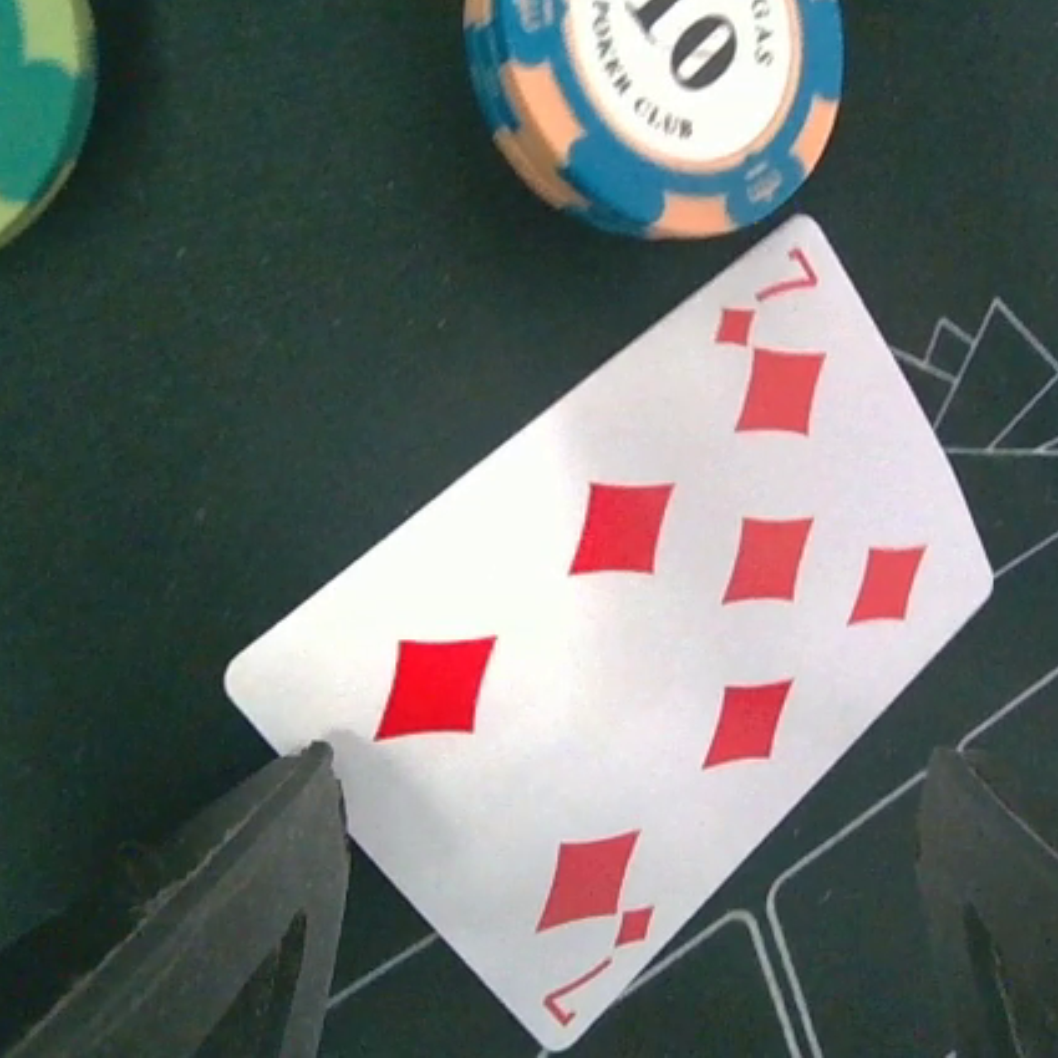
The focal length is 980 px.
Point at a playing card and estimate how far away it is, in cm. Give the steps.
Location: (591, 673)
Edges: (383, 868), (915, 402)
Span in the image = √((915 − 383)² + (868 − 402)²) = 707 px
True span ≈ 8.6 cm
Distance from the camera = focal length × true span ÷ span in the image = 980 × 8.6 ÷ 707 = 11.9 cm
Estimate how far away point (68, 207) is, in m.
0.082
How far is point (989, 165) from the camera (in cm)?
13.4
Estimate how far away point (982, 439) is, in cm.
13.7
